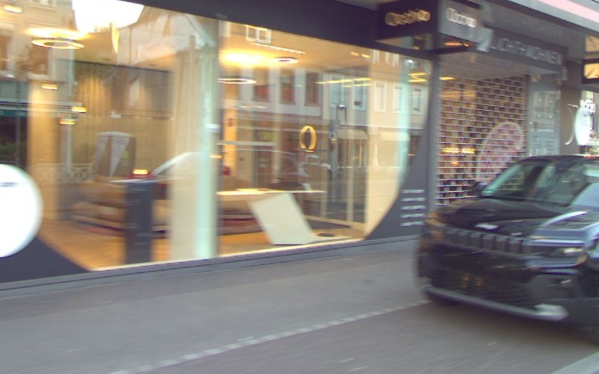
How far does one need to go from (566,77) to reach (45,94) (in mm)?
10674

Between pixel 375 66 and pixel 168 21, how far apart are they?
12.7ft

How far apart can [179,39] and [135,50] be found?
307 cm

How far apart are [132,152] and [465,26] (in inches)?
273

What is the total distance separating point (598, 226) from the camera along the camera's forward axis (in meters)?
5.38

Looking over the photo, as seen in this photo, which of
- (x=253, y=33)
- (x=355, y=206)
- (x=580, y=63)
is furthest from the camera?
(x=580, y=63)

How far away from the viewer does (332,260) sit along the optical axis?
8534 mm

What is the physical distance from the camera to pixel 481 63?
482 inches

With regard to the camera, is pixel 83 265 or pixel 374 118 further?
pixel 374 118

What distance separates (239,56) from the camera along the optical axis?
37.2 feet

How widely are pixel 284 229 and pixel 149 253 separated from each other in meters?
2.63

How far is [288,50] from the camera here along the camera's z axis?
10621mm

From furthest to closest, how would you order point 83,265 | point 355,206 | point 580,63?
point 580,63, point 355,206, point 83,265

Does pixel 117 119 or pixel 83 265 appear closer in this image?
pixel 83 265

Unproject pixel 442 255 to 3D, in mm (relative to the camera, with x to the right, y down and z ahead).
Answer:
(1251, 577, 5916)

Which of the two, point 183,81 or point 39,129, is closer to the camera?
point 183,81

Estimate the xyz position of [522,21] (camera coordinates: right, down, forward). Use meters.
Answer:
(3.52, -2.56, 10.61)

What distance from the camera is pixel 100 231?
33.3 feet

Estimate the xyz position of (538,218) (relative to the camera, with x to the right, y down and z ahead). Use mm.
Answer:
(1924, 238, 5487)

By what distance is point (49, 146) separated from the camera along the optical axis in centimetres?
1167

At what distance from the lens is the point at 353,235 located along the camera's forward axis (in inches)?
436

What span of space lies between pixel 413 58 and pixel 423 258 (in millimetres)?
5629

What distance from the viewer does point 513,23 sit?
1075cm
